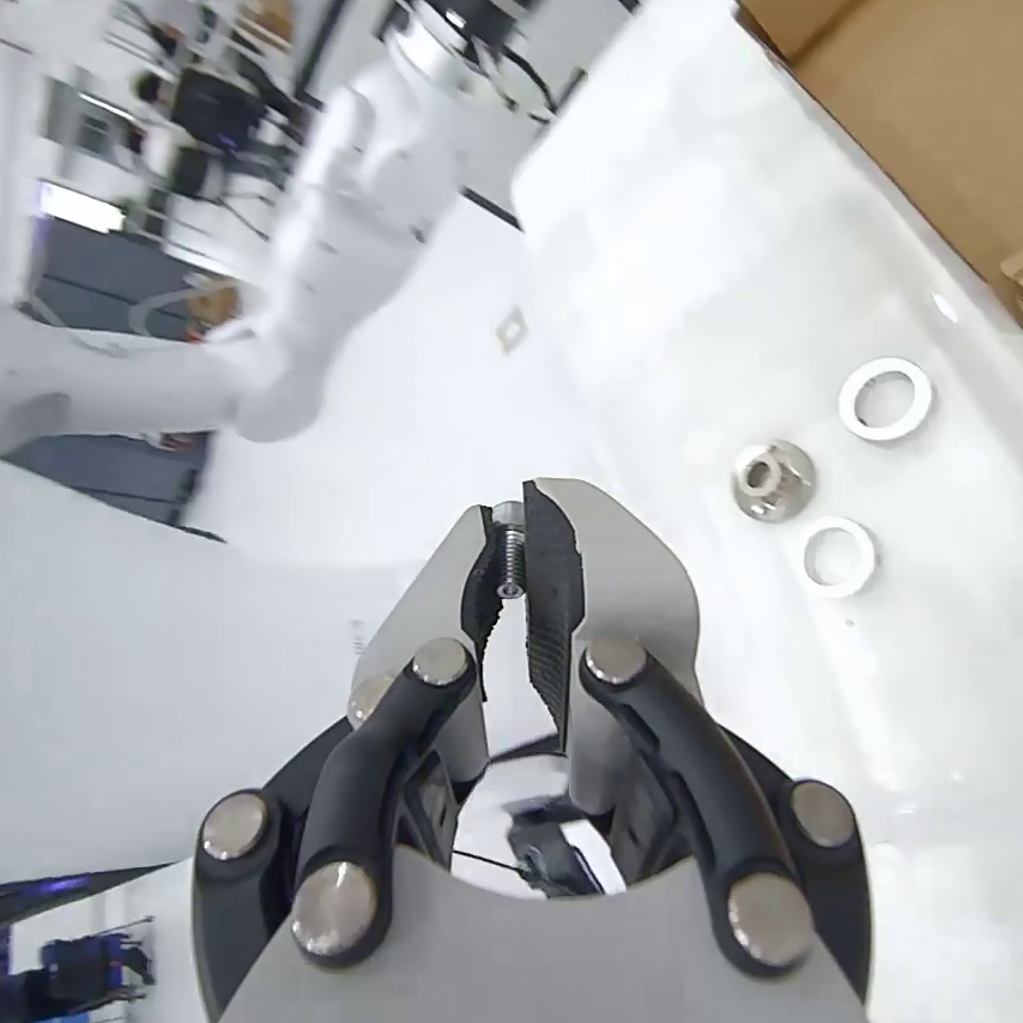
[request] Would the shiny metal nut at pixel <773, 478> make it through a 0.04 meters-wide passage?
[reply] No.
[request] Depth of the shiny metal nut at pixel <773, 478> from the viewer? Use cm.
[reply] 37.1
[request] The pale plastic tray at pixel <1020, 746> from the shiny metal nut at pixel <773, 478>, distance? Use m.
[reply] 0.195
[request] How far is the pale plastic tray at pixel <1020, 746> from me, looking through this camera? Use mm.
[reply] 269
